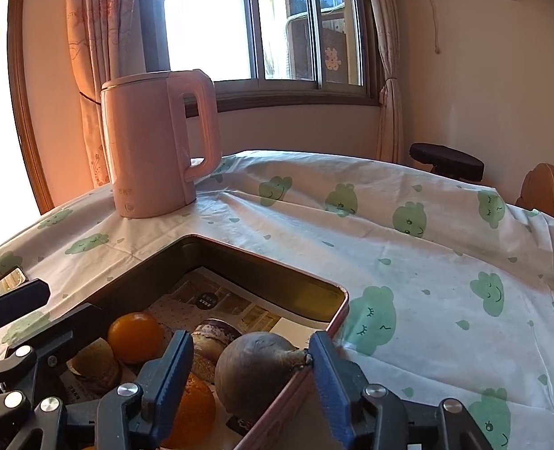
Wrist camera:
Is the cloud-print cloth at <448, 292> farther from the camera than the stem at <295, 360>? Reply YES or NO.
YES
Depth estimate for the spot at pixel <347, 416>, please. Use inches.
~2.5 in
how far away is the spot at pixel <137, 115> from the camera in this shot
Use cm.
~31.7 cm
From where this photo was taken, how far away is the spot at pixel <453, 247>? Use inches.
~10.9 in
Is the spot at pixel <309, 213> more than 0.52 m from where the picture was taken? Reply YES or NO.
NO
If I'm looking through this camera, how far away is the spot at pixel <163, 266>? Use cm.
~21.1 cm
